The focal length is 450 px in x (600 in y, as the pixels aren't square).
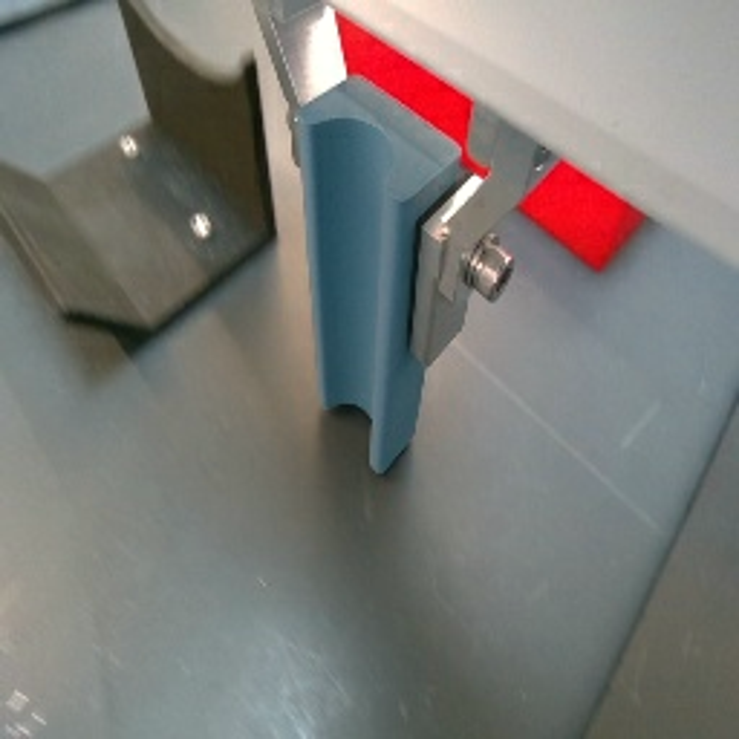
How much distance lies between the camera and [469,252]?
11.1 cm

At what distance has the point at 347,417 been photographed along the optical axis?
0.642 ft

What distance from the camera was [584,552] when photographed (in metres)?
0.17

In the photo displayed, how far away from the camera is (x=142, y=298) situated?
0.22 meters

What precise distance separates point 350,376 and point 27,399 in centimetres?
14.4

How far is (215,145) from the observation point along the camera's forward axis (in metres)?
0.24

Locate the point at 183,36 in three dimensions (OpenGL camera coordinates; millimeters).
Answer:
(-139, 196, -349)

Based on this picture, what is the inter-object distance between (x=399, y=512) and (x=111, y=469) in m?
0.12

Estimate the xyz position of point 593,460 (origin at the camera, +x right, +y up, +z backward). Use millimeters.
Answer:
(98, -29, -188)

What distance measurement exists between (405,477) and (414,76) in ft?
0.64

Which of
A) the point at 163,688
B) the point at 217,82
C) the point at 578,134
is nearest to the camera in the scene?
the point at 578,134

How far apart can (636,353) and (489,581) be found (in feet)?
0.39

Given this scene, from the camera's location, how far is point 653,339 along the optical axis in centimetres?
21.9

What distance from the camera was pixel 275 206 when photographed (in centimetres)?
25.8

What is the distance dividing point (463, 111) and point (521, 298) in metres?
0.10

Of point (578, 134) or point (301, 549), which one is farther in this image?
point (301, 549)

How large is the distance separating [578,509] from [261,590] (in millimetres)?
125

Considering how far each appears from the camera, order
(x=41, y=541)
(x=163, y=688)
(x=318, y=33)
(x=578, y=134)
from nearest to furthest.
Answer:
(x=578, y=134) → (x=318, y=33) → (x=163, y=688) → (x=41, y=541)

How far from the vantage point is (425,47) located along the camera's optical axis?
0.08 meters

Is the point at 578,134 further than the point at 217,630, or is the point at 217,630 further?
the point at 217,630

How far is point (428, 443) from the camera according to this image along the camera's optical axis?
0.19 m

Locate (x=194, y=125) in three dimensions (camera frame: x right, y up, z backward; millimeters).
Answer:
(-91, 100, -244)

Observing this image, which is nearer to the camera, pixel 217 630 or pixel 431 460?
pixel 217 630
